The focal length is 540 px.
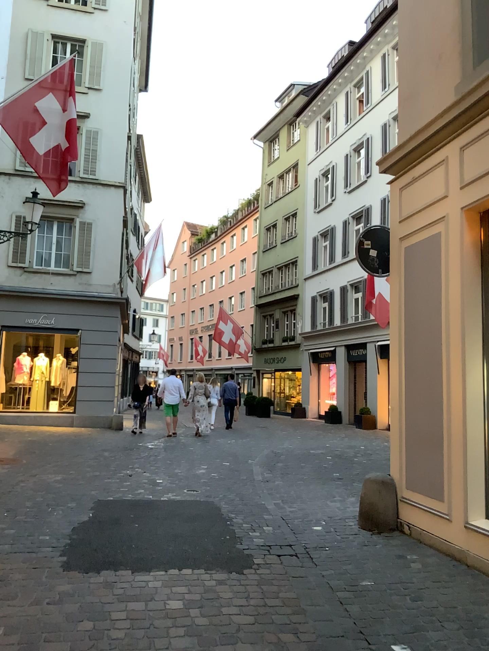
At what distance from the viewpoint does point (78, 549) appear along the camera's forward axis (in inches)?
162

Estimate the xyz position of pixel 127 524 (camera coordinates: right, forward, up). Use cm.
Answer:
(-102, 475, -180)

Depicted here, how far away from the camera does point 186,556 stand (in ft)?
13.2

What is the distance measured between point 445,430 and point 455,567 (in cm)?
101

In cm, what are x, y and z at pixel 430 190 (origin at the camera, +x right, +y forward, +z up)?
(169, 489, 115)

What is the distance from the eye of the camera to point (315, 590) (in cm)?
354

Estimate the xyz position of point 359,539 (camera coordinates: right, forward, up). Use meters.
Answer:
(0.96, 4.49, -1.83)

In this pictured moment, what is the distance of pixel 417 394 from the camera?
4.87 m

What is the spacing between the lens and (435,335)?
4582 mm

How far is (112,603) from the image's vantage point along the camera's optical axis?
10.6 ft

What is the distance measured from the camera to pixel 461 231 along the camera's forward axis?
4.44 metres

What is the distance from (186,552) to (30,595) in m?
1.22

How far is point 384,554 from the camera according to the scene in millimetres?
4176

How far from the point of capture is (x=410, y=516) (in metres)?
4.73
